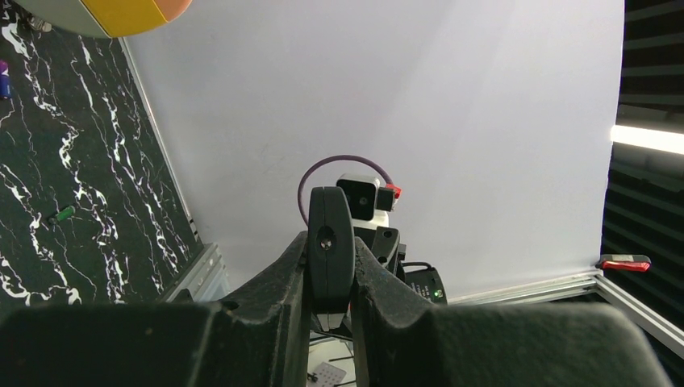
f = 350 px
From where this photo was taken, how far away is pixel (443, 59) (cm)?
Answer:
70.0 cm.
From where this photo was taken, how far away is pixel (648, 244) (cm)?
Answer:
229.0 cm.
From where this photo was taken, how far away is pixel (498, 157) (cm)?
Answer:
76.8 cm.
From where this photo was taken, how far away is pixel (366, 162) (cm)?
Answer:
76.4 cm.
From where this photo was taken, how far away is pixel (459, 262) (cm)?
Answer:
87.3 cm.
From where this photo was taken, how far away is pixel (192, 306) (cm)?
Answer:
3.4 cm.
